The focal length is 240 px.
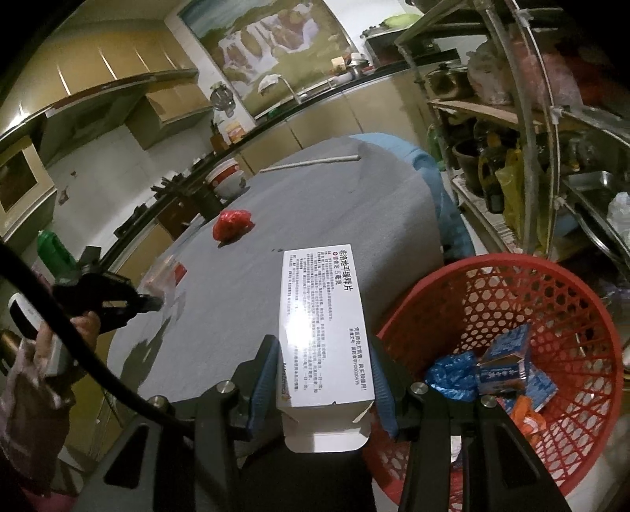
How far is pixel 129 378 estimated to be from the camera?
9.35 inches

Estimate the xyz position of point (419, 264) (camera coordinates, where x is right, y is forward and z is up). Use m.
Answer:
(0.093, 0.208, 0.011)

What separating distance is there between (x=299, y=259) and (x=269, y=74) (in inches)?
83.62

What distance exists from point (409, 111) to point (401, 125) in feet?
0.373

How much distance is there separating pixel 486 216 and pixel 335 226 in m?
0.679

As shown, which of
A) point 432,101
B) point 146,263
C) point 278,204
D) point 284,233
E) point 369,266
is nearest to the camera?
point 369,266

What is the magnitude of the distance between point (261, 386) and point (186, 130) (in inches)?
92.91

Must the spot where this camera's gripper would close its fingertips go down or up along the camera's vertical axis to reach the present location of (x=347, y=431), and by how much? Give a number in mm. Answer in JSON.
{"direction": "down", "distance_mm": 35}

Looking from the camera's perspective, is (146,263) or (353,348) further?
(146,263)

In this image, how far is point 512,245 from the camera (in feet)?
1.688

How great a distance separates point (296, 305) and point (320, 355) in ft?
0.098

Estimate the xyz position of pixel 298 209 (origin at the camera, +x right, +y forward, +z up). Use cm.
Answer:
(-2.8, 33.8, 9.8)

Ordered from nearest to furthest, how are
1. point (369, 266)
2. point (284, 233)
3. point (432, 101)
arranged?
1. point (369, 266)
2. point (284, 233)
3. point (432, 101)

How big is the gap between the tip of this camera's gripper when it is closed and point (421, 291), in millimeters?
118

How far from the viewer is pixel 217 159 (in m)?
1.313

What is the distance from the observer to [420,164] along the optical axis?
265 mm

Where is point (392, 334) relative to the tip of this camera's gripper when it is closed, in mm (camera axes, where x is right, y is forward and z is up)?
(63, 68, -13)

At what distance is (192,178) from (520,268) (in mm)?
1374

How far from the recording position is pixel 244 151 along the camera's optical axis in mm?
1499

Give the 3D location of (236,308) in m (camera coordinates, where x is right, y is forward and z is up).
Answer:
(-0.081, 0.230, -0.031)

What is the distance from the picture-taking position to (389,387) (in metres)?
0.076

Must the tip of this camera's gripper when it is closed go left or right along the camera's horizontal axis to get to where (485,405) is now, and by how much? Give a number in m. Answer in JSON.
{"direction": "right", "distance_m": 0.057}

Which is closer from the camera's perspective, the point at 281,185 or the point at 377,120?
the point at 281,185

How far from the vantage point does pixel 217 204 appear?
0.643 meters

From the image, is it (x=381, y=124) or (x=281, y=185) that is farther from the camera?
(x=381, y=124)

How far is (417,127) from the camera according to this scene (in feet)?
3.887

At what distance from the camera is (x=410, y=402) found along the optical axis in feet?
0.230
